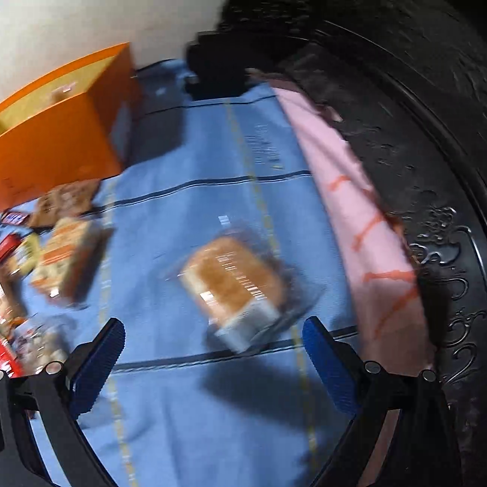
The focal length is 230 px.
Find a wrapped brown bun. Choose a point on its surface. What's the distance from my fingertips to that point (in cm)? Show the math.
Where the fingertips would meet: pixel (216, 319), depth ≈ 12.9 cm
Wrapped brown bun: pixel (232, 285), depth ≈ 15.4 cm
Ahead = object depth - fingertip depth = 15.4 - 12.9 = 2.5 cm
Right of the fingertips ≈ 1.1 cm
Down from the fingertips ≈ -1.7 cm
Total distance = √(ahead² + right² + down²) = √(2.5² + 1.1² + (-1.7)²) = 3.2 cm
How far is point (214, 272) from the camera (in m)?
0.159
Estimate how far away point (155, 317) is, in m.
0.179
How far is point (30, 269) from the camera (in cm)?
20.1
